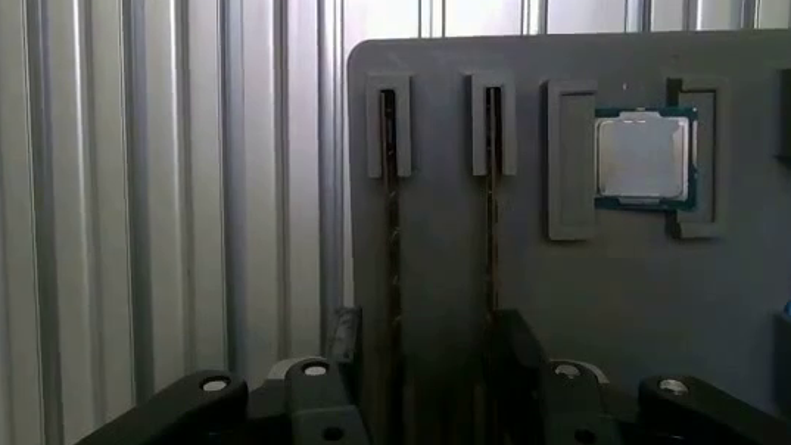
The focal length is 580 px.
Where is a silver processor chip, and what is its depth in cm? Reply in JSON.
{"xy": [645, 159], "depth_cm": 20.7}
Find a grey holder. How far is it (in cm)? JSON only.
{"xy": [738, 301], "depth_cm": 21.8}
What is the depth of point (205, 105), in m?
0.228
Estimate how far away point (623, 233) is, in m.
0.218
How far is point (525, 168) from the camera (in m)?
0.217
